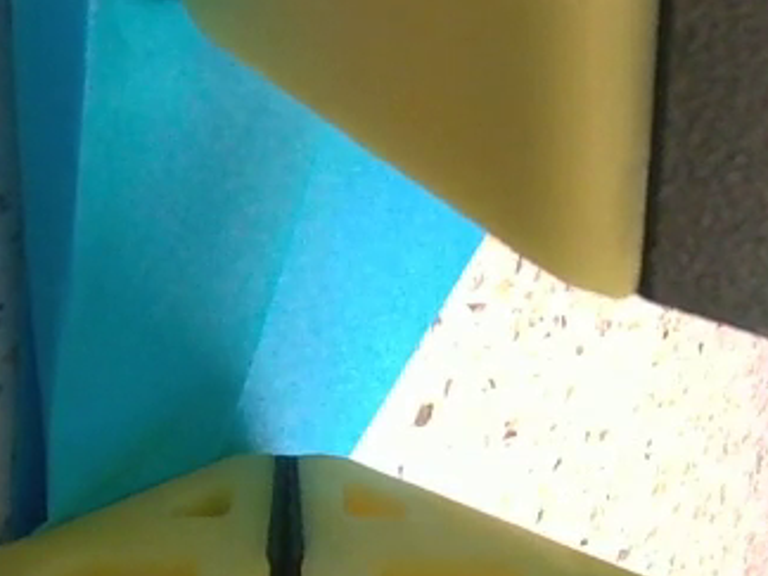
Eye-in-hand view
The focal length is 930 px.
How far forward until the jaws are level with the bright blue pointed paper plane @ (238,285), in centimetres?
0.5
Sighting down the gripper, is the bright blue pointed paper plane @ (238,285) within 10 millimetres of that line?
Nope.
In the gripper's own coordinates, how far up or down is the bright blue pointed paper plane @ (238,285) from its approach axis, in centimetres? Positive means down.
-2.2
